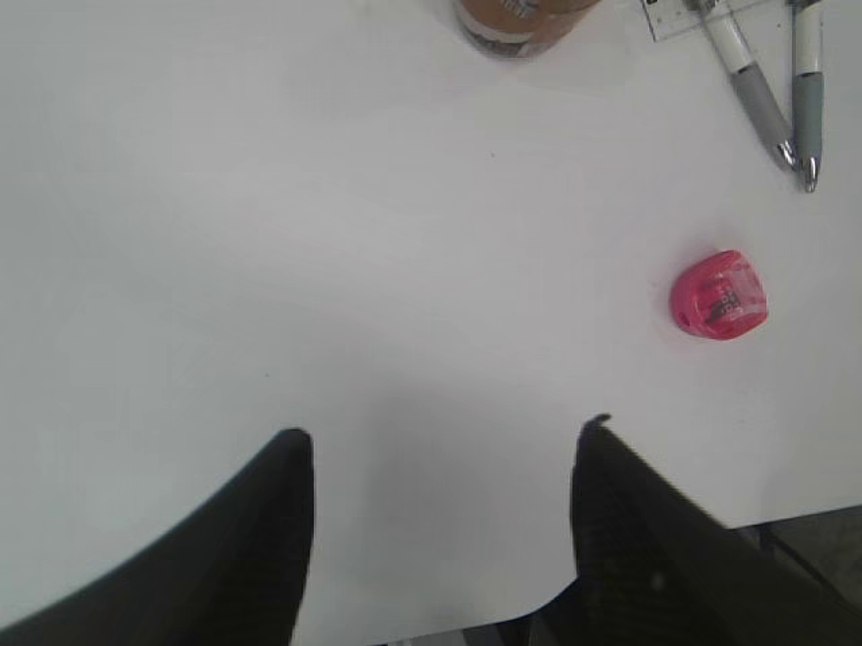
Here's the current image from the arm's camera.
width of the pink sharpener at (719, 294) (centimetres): 4.2
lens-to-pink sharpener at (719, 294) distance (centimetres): 31.0
